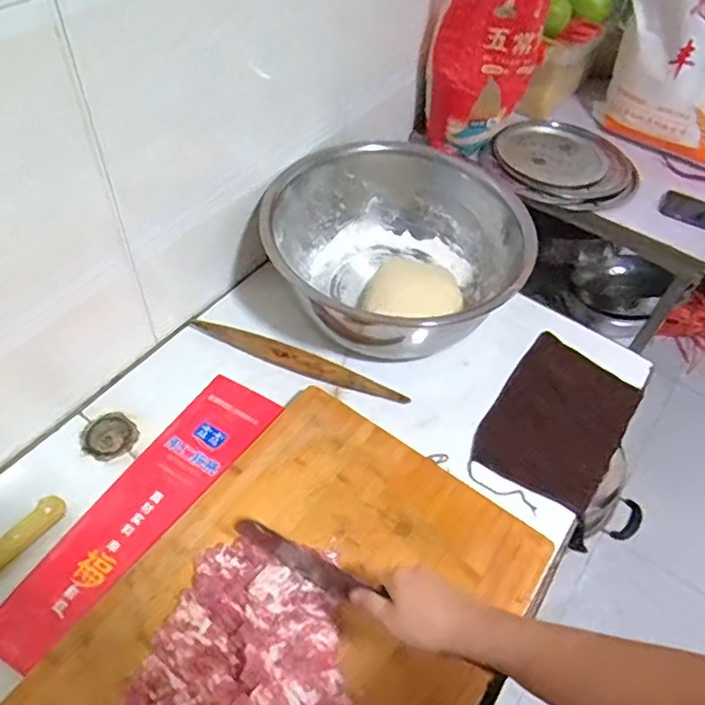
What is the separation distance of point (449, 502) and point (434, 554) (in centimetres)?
6.5

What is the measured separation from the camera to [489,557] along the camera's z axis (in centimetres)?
68.9

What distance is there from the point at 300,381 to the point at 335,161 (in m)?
0.375

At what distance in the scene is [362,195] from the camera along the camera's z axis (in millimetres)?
1028

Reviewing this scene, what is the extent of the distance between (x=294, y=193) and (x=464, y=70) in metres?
0.424

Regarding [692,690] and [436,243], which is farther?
[436,243]

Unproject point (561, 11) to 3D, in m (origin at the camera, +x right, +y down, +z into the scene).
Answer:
(0.409, -0.667, 1.175)

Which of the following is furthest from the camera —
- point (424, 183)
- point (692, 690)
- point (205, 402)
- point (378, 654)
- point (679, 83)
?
point (679, 83)

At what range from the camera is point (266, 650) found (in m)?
0.584

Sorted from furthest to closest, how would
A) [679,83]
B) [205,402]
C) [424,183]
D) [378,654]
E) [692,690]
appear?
[679,83] → [424,183] → [205,402] → [378,654] → [692,690]

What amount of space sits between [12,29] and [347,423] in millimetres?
584

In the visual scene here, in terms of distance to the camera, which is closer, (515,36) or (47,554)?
(47,554)

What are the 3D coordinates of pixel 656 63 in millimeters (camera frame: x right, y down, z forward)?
(596, -567, 1178)

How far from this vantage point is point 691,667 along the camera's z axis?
1.297 feet

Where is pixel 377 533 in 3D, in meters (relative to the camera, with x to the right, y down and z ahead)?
(0.029, 0.212, 0.703)

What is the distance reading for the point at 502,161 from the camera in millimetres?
1161

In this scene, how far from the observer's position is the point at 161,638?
60.1cm

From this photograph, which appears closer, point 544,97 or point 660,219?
point 660,219

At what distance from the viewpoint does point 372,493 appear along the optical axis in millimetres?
736

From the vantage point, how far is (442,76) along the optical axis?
110.4cm

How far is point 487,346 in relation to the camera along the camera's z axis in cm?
91.5

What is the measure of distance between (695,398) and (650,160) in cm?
94.3

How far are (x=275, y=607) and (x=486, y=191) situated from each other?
695 mm
